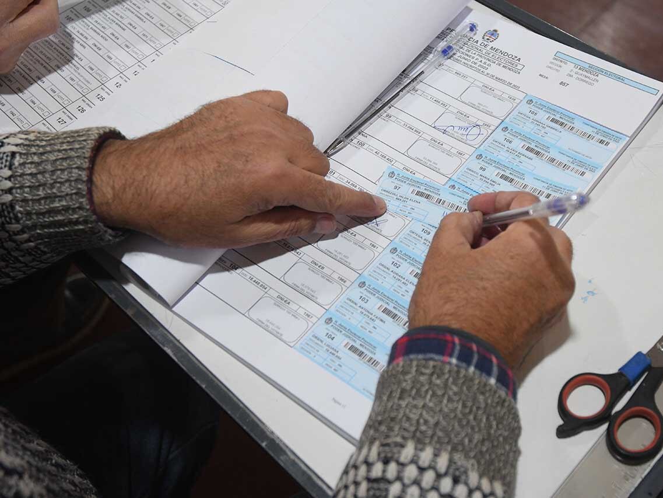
### Need depth of the plaid shirt cuff from the camera. (Unit: cm) Roughly is fine. Digits only.
42

### Depth ordering question: the scissors in front of the blue ballpoint pen at x=404, y=90 relative to the camera?
yes

### How far is the white paper sheet at x=394, y=247 from where the picture was taken (cm)? Roughly is fine. Digits only.
51

### how far between pixel x=370, y=48 and the scissors at x=627, y=382
(Unit: cm) Roughly is fine. Digits only.
29

### what is distance of pixel x=438, y=304 to the camera
(Unit: cm) Roughly is fine. Digits only.
46

### Range to the pen held in hand at x=539, y=210 (cm)? Roughly is fine. Digits only.
45

### What depth would a depth sensor at the camera report for pixel x=370, y=48 (cm)? Roughly is fine. Digits only.
56

